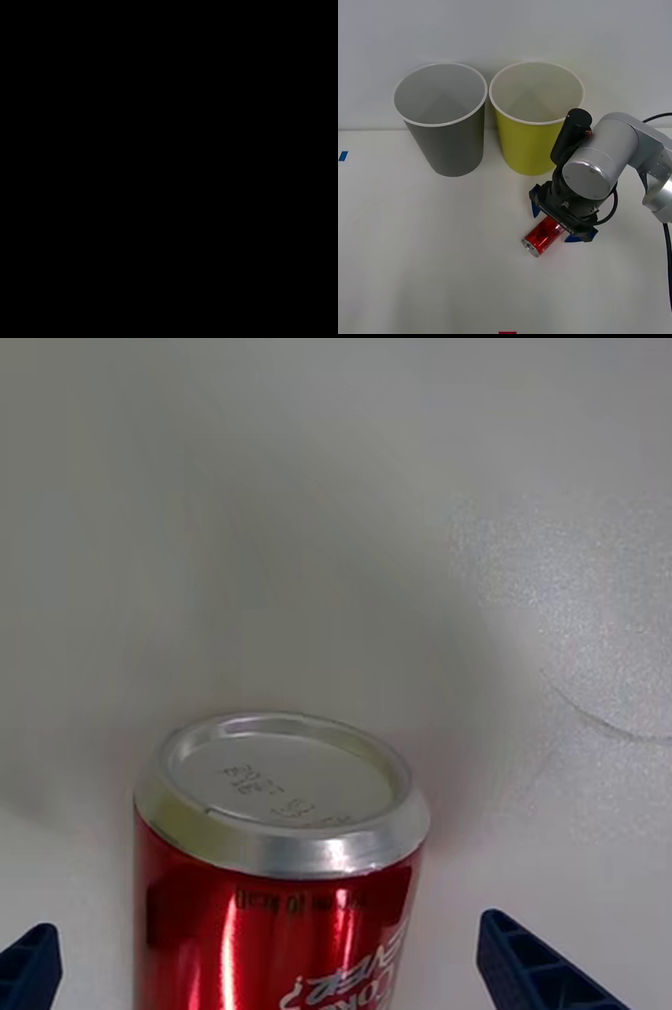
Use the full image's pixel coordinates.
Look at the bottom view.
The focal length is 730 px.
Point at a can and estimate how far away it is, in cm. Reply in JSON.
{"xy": [274, 1005], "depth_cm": 11.4}
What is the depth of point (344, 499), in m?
0.131
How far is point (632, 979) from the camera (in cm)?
16.5
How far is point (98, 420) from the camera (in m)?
0.130
